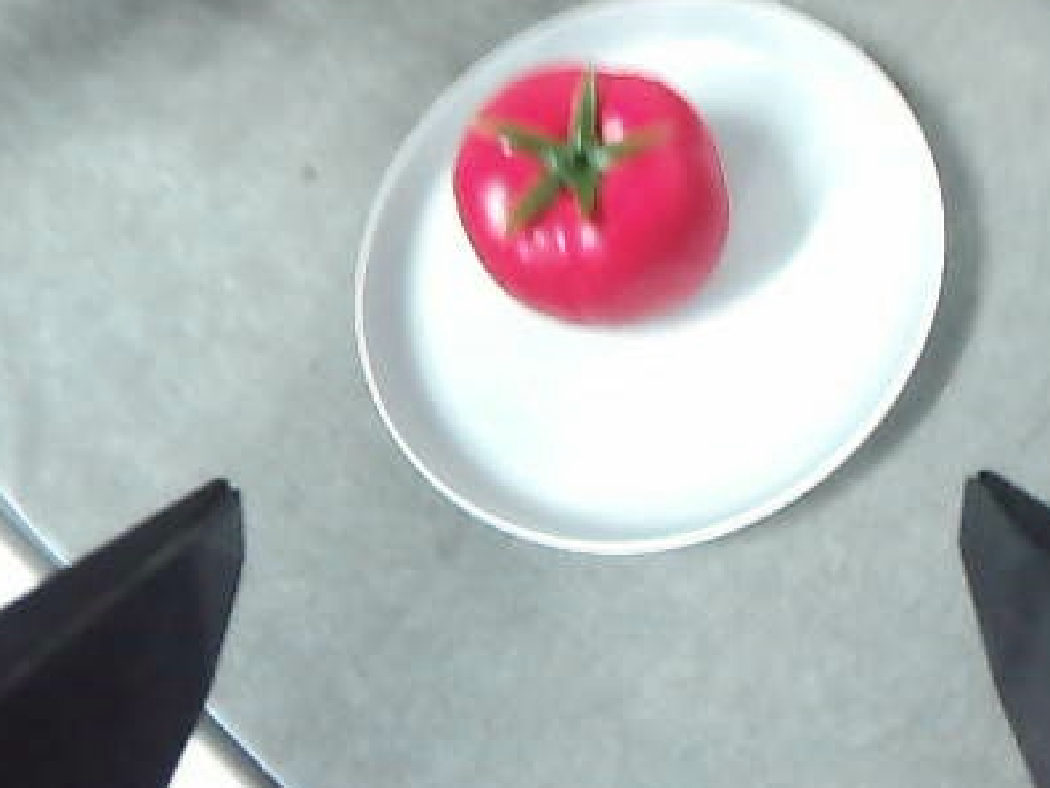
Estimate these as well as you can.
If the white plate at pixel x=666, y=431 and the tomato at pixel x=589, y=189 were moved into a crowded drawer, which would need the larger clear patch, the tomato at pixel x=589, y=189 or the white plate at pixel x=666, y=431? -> the white plate
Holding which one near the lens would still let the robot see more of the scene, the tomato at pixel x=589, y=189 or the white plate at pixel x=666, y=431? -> the tomato
